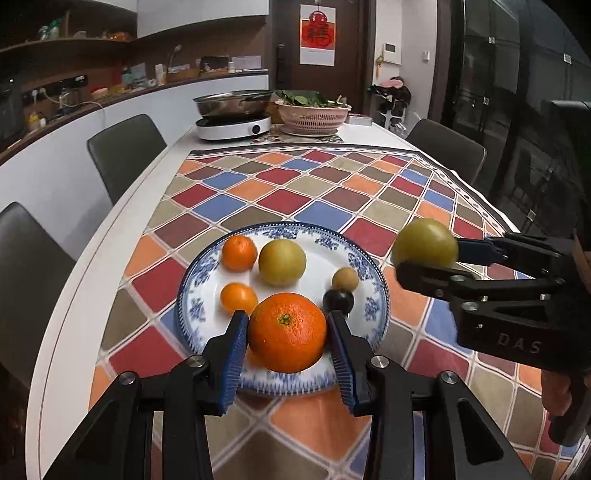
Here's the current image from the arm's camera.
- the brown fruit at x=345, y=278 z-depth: 0.235 m
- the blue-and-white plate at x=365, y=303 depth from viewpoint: 0.228 m
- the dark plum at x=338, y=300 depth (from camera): 0.212 m
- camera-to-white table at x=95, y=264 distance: 0.265 m
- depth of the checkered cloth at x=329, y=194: 0.416 m
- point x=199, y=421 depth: 0.048 m
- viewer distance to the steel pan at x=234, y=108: 0.612 m
